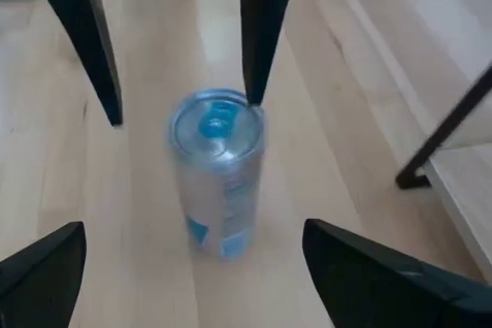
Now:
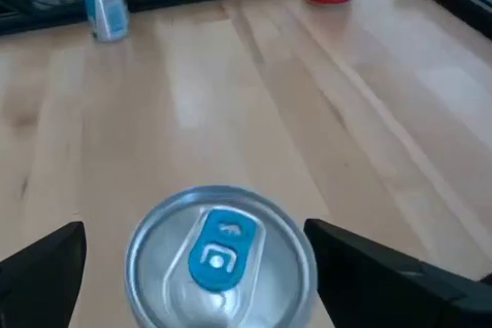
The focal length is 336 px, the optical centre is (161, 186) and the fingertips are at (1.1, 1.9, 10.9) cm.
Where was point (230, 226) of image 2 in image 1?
[224, 109]
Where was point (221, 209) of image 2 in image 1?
[219, 102]
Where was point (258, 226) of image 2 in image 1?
[239, 108]
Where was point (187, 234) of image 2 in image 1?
[200, 116]
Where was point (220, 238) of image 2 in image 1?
[218, 115]
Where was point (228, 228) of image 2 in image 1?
[223, 110]
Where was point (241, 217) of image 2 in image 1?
[231, 105]
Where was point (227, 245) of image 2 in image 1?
[222, 118]
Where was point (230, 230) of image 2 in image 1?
[224, 111]
